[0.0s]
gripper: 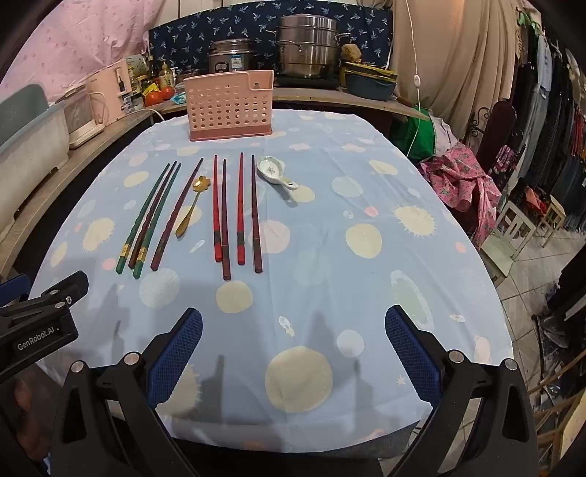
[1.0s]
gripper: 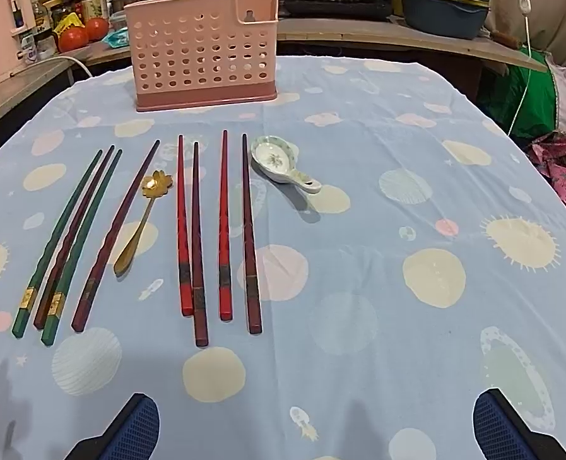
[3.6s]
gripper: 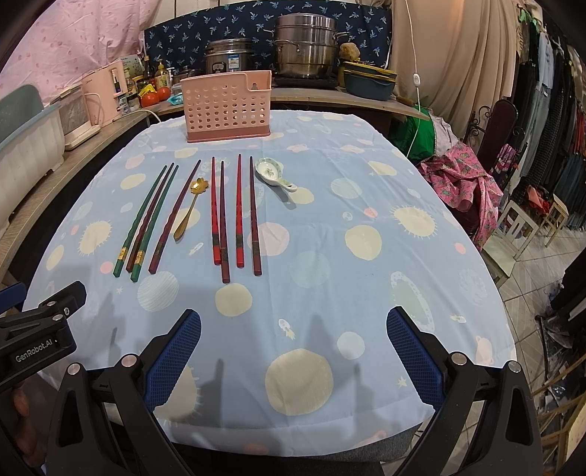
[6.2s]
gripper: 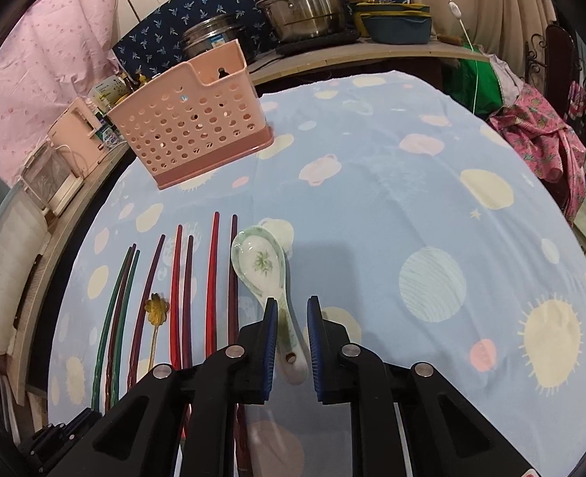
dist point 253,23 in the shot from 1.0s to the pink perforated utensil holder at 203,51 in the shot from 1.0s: 6.9 centimeters
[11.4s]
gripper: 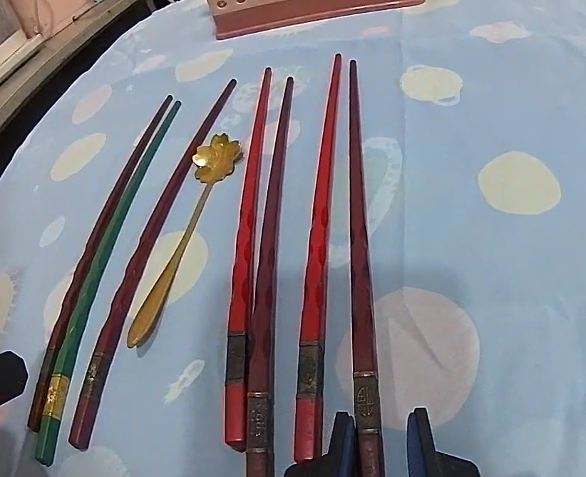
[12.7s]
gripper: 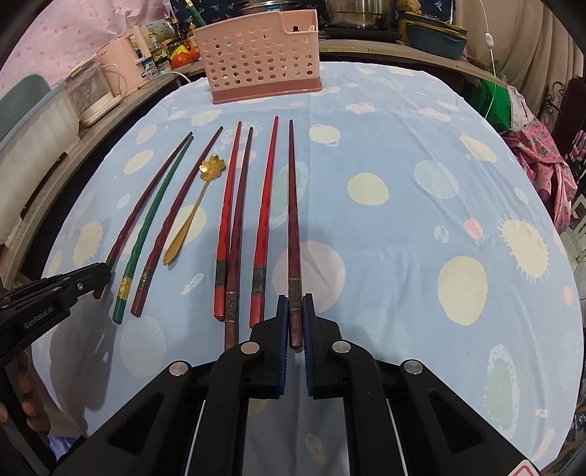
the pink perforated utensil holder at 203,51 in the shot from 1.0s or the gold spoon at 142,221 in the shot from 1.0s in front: the gold spoon
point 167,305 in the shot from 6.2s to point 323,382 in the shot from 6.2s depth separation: 11.9 centimeters
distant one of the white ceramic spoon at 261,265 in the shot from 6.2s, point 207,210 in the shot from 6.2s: point 207,210 in the shot from 6.2s
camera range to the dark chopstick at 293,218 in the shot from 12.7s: 17.0 centimeters
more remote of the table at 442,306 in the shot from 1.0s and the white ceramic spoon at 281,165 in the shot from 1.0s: the white ceramic spoon
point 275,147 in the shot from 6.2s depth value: 27.3 centimeters
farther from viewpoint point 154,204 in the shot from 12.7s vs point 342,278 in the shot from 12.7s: point 154,204 in the shot from 12.7s
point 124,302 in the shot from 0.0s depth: 18.0 centimeters
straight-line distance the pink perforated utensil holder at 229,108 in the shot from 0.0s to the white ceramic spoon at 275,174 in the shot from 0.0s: 21.6 centimeters
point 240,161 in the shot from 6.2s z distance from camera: 27.9 centimeters
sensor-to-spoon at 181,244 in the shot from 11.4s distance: 20.2 centimeters
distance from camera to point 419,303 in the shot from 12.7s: 12.3 centimeters
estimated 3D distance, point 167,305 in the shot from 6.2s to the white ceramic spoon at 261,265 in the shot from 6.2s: 9.5 centimeters
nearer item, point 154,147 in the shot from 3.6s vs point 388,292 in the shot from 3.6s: point 388,292 in the shot from 3.6s
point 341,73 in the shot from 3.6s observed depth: 93.9 centimeters
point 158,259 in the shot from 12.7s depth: 16.5 centimeters
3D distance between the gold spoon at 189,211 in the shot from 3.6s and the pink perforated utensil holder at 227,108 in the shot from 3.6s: 26.3 centimeters
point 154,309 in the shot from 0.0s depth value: 18.0 centimeters
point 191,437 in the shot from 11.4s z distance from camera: 13.8 centimeters
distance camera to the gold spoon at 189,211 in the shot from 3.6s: 28.1 centimeters
